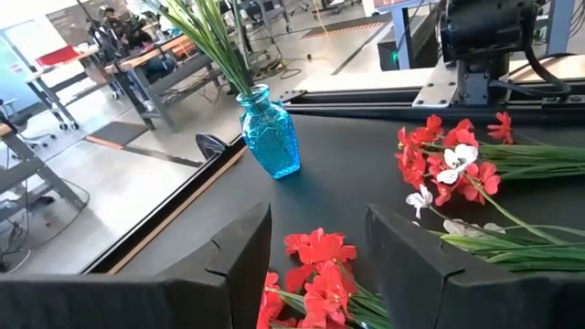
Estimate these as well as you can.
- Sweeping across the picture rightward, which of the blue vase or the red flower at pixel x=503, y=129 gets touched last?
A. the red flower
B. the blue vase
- A
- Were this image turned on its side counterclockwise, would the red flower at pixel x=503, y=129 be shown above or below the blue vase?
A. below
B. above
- B
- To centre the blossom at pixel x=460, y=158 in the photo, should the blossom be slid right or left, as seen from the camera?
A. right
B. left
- B
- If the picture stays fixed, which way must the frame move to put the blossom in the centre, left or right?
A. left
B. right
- B
